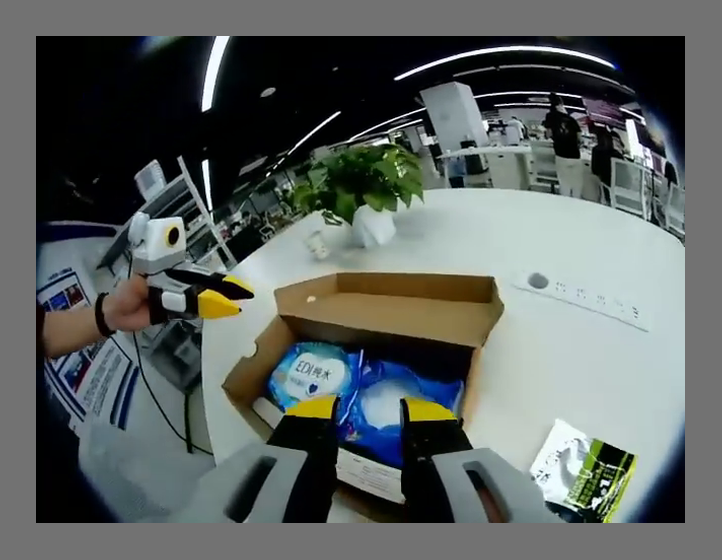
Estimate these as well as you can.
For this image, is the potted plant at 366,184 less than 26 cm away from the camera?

No

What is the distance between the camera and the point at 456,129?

Roughly 363.4 cm

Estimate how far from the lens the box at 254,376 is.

Roughly 27.6 cm

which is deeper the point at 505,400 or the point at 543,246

The point at 543,246

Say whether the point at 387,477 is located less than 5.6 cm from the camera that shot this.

No

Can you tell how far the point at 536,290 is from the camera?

Roughly 27.5 cm

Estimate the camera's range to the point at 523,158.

Roughly 191.9 cm

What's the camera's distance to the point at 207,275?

Roughly 21.9 cm

